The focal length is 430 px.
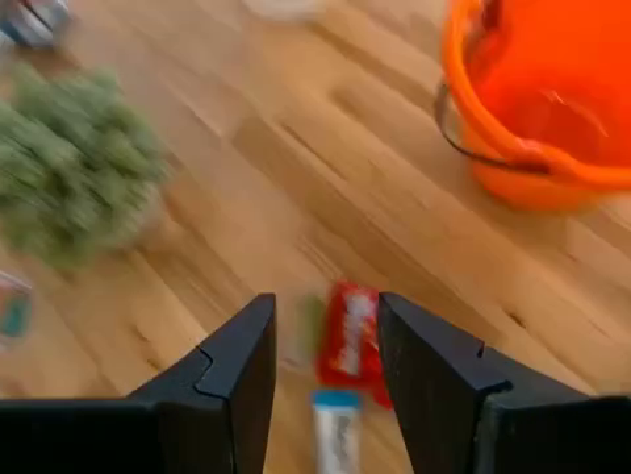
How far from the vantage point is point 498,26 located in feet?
0.95

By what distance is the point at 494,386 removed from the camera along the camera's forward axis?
6.3 cm

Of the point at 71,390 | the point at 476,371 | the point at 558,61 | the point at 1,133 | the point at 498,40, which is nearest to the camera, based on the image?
the point at 476,371

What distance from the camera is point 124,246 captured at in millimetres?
391

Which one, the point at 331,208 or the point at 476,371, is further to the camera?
the point at 331,208

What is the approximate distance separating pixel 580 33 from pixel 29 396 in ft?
1.75

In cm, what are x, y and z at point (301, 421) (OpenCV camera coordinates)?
(-1.1, 14.3, 32.8)

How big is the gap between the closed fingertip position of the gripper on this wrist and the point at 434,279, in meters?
0.25

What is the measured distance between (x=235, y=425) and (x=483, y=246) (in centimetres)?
31.3

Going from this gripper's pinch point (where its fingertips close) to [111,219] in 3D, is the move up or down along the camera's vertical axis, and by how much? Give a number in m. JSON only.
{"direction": "up", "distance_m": 0.031}

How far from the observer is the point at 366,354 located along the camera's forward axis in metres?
0.31

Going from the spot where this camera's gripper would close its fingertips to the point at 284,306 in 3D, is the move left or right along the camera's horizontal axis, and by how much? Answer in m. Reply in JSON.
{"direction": "left", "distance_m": 0.031}

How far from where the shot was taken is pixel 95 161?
0.959ft

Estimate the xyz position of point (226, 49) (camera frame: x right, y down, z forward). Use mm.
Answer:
(-90, -190, 426)

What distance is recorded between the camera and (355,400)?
319 mm

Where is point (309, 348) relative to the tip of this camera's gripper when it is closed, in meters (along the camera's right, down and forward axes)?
(-0.010, 0.070, 0.231)

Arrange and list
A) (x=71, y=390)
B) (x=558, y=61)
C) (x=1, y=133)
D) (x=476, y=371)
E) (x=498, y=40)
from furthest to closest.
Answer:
(x=71, y=390), (x=558, y=61), (x=498, y=40), (x=1, y=133), (x=476, y=371)

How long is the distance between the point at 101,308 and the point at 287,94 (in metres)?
0.26

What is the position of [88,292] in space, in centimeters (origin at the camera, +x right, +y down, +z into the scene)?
(-21.2, 5.2, 38.5)

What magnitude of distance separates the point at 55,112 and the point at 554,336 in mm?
388

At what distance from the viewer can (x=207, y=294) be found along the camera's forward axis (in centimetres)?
36.6

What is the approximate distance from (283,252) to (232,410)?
30.7 cm

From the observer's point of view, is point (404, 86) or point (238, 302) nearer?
point (238, 302)

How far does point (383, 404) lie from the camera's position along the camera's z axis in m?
0.32

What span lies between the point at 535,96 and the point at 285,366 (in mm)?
292

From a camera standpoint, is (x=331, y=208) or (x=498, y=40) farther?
(x=331, y=208)

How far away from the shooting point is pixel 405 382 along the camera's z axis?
0.09 m
